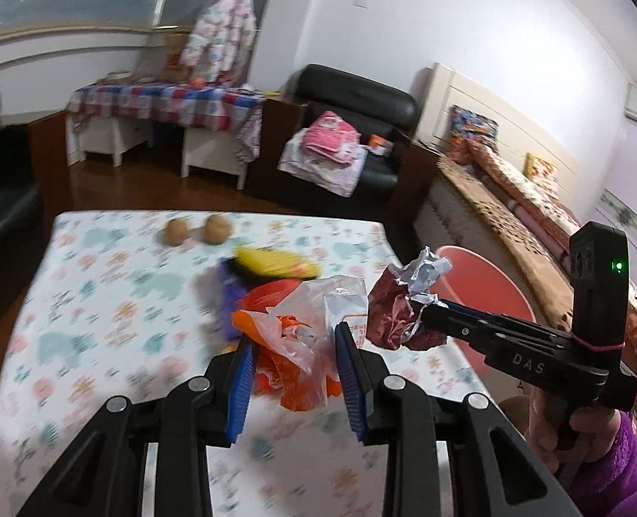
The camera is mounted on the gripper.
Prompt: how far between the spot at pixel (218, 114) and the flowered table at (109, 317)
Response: Approx. 1306 millimeters

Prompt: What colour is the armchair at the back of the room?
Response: Black, with brown wooden arms

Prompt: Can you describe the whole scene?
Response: A gripper with blue-lined jaws reaches over a table holding crumpled wrappers and two round brown items, while a hand at the right holds another black gripping device near a crumpled foil wrapper. Behind the table are a black armchair with folded cloths on it, a bed with patterned bedding, and a low table with a checked cloth.

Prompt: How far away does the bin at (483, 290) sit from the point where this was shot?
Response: Approx. 486 millimeters

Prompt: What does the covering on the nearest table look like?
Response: It is a white cloth printed with small flowers, leaves and animal shapes in soft colours.

